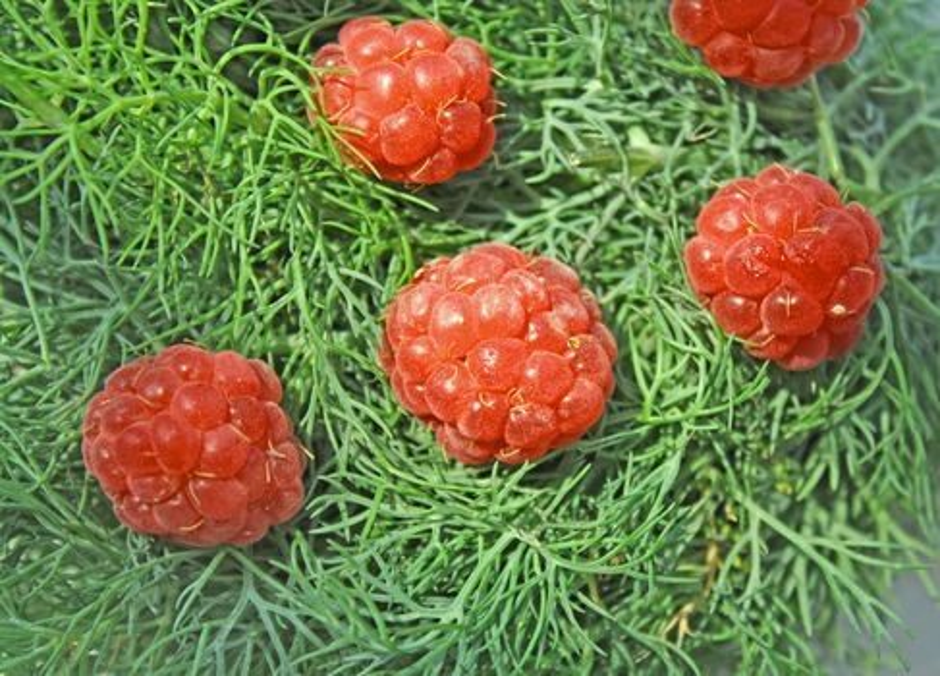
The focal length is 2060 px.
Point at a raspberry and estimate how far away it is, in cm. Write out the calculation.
Pixel: (498, 354)
Edges: (388, 308), (607, 398)
Apparent size = √((607 - 388)² + (398 - 308)²) = 237 px
Physical size ≈ 1.9 cm
Distance from the camera = focal length × physical size / apparent size = 2060 × 1.9 / 237 = 16.5 cm
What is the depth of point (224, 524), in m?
0.164
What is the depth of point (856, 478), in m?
0.189
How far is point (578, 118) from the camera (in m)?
0.183
